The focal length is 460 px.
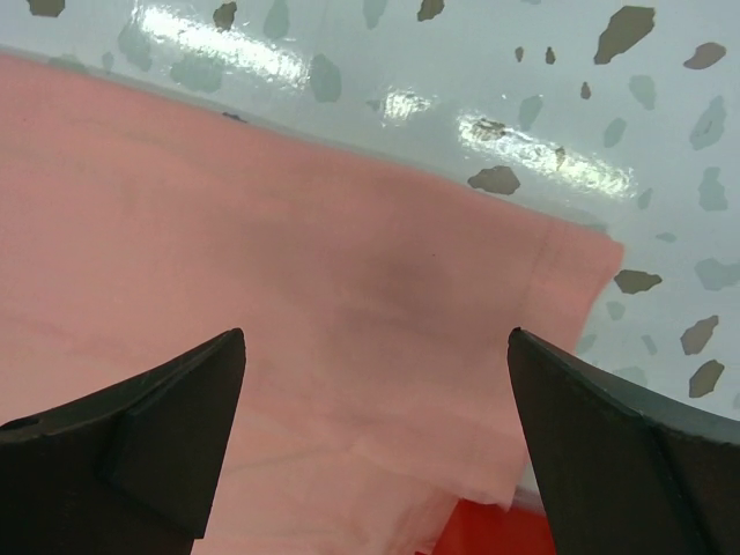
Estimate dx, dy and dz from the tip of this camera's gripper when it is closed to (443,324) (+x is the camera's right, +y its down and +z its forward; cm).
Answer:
(3.1, 0.1, 6.2)

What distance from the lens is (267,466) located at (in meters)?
0.245

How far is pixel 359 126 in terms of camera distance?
18.9 cm

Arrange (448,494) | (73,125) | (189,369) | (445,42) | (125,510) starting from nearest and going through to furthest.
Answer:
(125,510) → (189,369) → (445,42) → (73,125) → (448,494)

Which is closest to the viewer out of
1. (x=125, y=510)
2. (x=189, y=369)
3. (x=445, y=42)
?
(x=125, y=510)

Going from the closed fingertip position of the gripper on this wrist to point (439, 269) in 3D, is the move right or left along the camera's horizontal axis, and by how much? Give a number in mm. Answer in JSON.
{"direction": "right", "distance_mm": 29}

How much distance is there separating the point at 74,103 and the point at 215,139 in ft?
0.211

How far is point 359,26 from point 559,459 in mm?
168

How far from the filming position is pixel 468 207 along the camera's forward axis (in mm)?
195

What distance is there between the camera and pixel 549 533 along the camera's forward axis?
0.221 metres

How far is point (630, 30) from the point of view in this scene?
0.170 meters

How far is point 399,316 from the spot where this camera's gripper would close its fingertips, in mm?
64

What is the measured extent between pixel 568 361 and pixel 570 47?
0.130 m

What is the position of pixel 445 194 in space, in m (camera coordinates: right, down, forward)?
(0.028, -0.038, 0.194)

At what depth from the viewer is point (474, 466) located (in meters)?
0.234

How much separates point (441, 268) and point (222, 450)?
4.65 inches

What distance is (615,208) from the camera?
7.48 inches

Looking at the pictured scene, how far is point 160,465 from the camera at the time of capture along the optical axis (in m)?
0.092

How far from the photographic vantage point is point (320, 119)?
0.190m

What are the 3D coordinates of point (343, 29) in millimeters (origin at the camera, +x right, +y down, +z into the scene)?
(-14, -101, 179)

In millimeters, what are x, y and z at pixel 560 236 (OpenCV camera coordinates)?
(78, -21, 195)

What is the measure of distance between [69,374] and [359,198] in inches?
7.15

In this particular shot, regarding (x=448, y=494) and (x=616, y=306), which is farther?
(x=448, y=494)

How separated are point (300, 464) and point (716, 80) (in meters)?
0.255

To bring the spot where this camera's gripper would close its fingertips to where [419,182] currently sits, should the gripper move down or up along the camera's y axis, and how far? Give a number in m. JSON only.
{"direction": "up", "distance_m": 0.061}

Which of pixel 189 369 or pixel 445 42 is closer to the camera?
pixel 189 369

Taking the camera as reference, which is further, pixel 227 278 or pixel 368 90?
pixel 227 278
